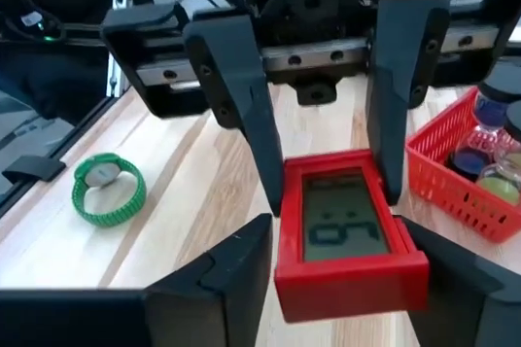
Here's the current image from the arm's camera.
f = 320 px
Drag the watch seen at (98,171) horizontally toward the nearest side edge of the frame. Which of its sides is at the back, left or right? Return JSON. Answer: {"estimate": "right"}
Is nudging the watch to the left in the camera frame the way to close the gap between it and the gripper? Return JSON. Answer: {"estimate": "no"}
